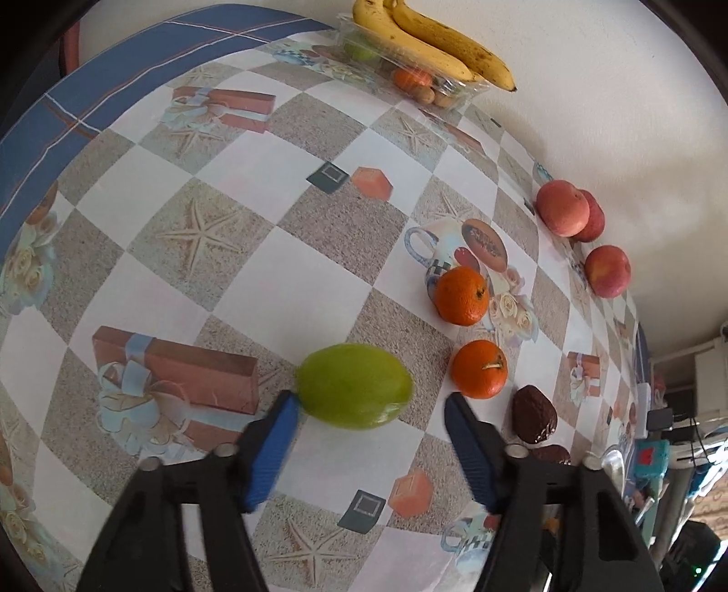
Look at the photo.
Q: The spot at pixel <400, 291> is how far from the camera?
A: 16.8 cm
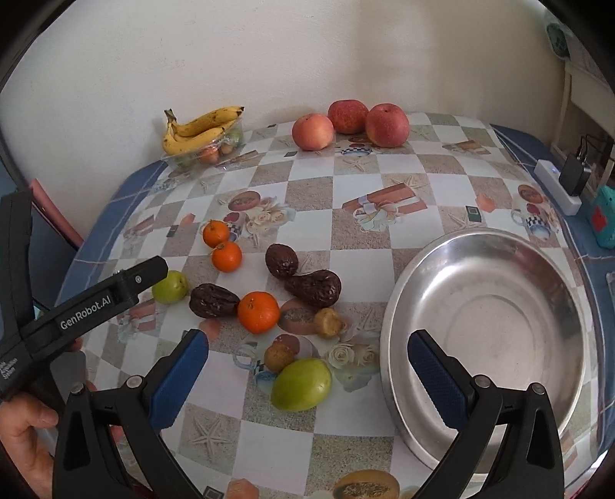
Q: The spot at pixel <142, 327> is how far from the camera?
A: 25.3 cm
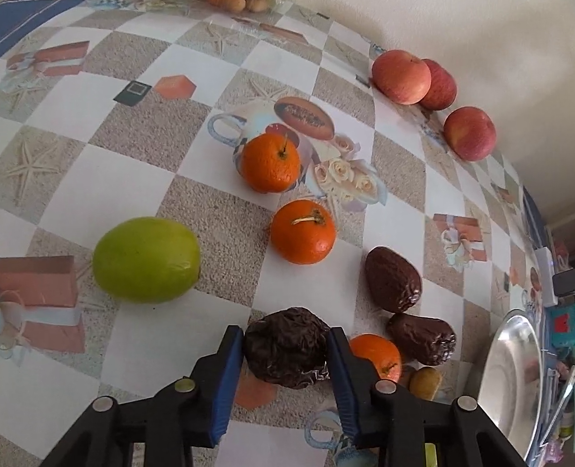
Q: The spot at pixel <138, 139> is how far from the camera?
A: 15.2 cm
